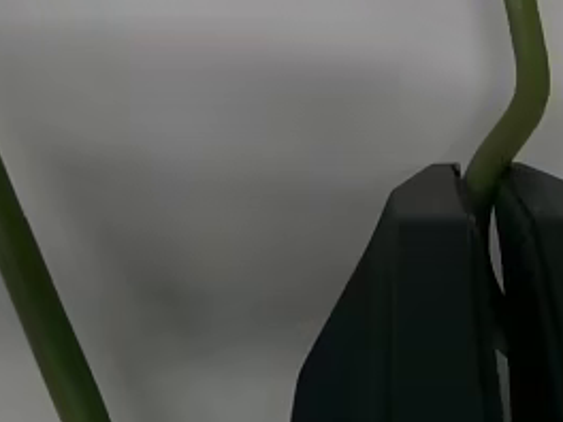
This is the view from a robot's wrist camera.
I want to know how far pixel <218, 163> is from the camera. Roughly 10.1 cm
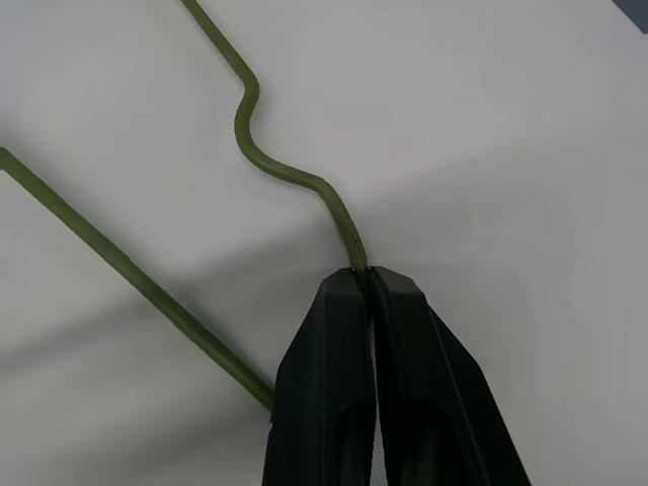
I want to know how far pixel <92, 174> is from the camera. Roughly 9.6 cm
